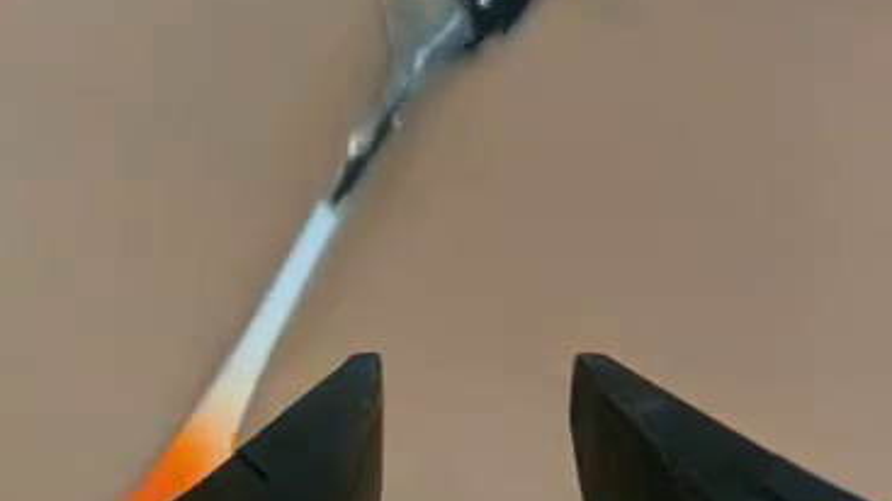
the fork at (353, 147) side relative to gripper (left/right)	left
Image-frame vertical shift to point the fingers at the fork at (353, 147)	up
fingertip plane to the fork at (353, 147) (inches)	2.1
